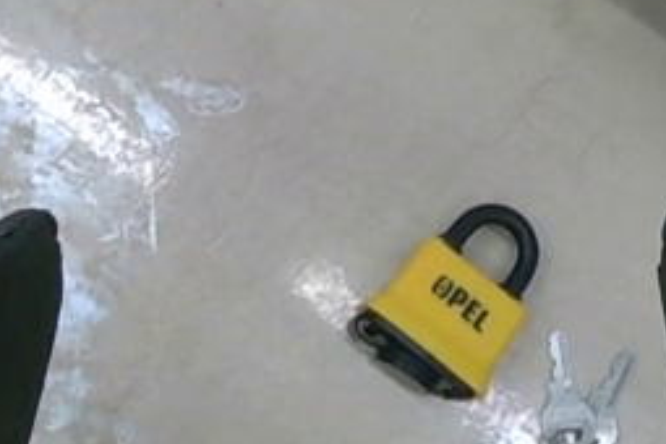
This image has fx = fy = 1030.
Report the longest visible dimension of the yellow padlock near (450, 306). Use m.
0.07 m

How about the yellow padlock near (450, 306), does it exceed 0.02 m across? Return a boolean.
true

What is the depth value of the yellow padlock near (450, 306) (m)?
0.34 m

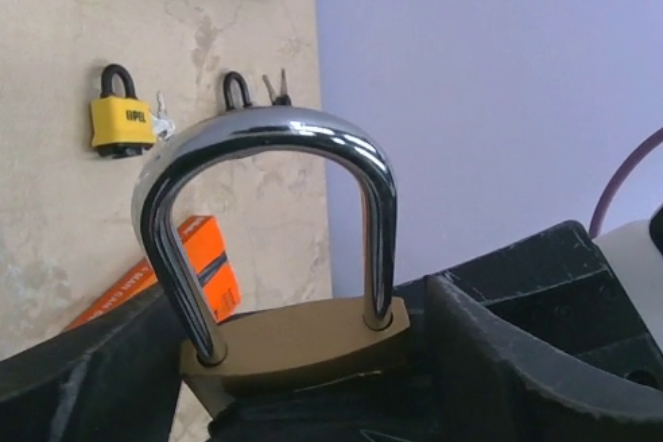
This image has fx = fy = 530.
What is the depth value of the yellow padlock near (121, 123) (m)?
0.38 m

